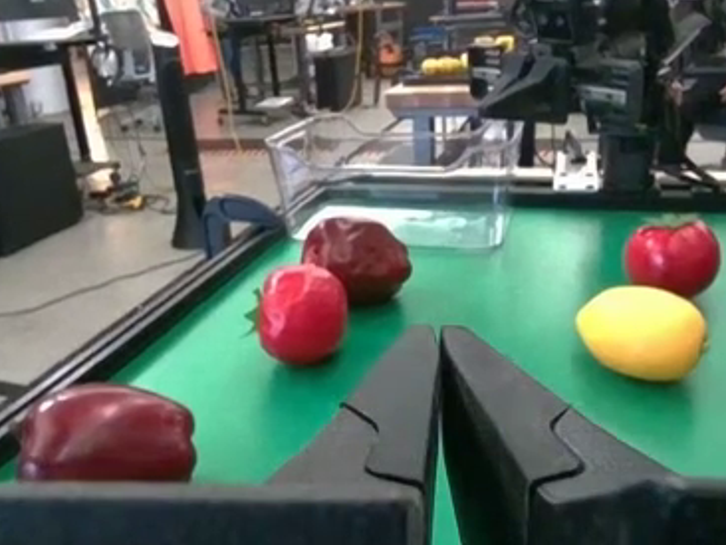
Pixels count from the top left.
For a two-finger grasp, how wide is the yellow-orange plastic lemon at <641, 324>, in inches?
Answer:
Probably around 3.0 inches.
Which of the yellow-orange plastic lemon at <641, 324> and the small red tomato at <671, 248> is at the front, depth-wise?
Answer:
The nearer one is the yellow-orange plastic lemon.
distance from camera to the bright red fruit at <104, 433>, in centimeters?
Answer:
I'd say 29.6 centimeters.
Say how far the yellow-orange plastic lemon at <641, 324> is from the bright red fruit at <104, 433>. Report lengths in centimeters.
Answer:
Approximately 29.9 centimeters.
